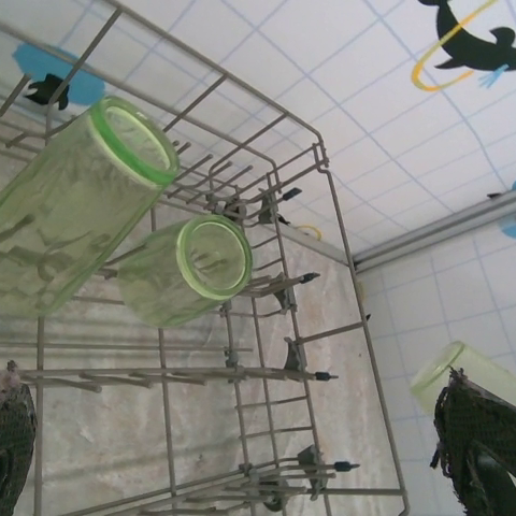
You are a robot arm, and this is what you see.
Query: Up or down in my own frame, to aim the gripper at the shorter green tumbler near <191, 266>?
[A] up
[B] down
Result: B
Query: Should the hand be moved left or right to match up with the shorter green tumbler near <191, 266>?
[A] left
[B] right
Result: A
